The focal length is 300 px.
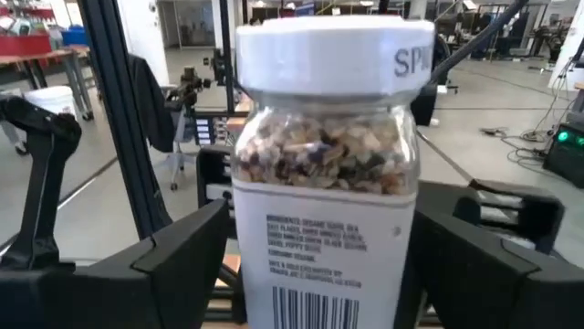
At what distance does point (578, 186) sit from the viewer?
8.854 feet

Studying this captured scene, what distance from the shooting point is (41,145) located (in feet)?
1.910

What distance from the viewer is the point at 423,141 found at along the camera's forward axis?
3.711m

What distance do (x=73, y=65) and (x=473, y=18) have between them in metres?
5.487

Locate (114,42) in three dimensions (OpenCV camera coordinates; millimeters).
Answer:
(-245, -167, 409)

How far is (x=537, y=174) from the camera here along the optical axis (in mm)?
2923

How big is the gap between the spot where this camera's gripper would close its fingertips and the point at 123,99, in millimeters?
417

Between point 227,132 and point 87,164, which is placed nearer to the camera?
point 227,132

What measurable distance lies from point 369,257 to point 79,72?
4795mm

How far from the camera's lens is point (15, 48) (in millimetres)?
3135

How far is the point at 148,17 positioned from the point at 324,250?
4066 millimetres

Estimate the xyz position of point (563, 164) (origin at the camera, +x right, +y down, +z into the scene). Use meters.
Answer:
(2.654, 0.021, 2.855)

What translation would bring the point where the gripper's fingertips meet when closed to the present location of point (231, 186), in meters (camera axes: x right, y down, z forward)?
(-0.046, -0.004, 0.067)

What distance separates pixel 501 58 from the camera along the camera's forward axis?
6.503 m

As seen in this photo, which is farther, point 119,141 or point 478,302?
point 119,141

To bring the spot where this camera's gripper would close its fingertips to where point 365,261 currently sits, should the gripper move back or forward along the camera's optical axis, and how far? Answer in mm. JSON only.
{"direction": "back", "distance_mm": 34}

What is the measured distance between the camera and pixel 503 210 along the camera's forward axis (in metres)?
0.149

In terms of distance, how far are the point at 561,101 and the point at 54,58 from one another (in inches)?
268.50

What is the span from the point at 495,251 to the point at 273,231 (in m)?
0.052

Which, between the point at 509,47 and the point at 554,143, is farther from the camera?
the point at 509,47

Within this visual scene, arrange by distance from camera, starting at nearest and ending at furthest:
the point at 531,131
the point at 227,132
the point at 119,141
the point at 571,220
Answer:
the point at 119,141
the point at 227,132
the point at 571,220
the point at 531,131

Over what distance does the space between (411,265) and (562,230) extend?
288.3cm

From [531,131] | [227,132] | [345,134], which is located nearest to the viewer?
[345,134]

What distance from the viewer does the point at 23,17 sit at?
342.5 centimetres

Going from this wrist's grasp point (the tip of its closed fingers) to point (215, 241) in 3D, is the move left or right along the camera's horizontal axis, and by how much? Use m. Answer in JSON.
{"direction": "left", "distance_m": 0.034}

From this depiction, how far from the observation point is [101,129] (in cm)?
398.0

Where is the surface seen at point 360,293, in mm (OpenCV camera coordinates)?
(19, 35, 79)
